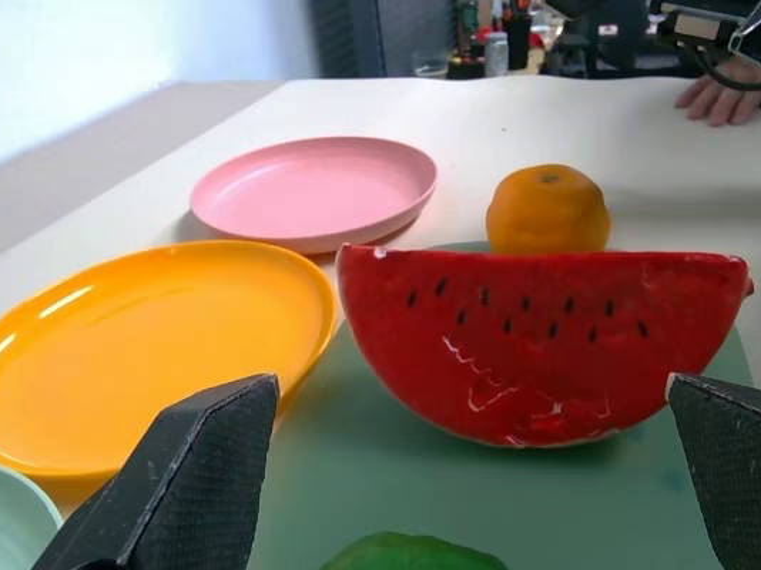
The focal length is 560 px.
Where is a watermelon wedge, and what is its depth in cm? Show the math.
Position in the image: (543, 344)
Edge pixels: (358, 344), (715, 352)
Span in pixels = √((715 − 358)² + (352 − 344)²) = 357 px
Real span ≈ 13.1 cm
Distance = focal length × real span ÷ span in pixels = 560 × 13.1 ÷ 357 = 20.5 cm
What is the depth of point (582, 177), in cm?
31.8
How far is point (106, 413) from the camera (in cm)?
28.7
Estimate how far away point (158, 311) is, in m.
0.353
